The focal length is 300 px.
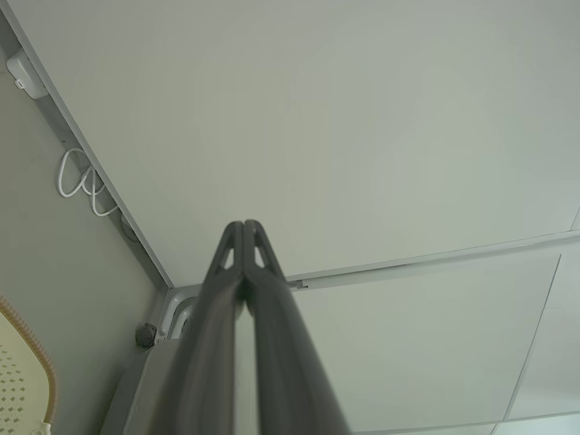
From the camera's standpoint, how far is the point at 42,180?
0.577m

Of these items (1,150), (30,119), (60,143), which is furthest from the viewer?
(60,143)

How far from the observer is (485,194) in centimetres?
80.1

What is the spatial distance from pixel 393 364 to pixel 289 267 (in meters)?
0.654

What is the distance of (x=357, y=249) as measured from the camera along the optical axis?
886 millimetres

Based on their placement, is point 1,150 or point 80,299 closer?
point 1,150

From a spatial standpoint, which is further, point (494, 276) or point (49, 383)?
point (494, 276)

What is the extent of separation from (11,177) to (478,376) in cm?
167.0

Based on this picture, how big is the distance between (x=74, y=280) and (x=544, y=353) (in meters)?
1.602

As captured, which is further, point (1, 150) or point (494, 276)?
point (494, 276)

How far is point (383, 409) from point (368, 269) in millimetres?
879

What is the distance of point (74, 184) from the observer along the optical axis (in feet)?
2.183

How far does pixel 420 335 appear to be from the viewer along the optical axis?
110.9 cm

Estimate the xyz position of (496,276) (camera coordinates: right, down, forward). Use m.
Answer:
(0.621, 0.177, 0.958)

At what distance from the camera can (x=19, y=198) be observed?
1.680 feet

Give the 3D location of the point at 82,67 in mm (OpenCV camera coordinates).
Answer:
(-428, -311, 542)

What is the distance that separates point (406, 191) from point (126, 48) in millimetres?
715

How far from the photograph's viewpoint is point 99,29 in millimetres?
507

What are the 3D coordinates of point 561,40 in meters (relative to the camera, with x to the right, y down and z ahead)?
(0.532, -0.346, 0.597)

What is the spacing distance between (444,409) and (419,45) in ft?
5.001

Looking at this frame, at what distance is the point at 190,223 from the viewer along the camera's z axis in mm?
792

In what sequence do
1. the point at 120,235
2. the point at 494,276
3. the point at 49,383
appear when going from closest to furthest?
the point at 49,383
the point at 120,235
the point at 494,276

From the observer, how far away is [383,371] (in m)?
1.231
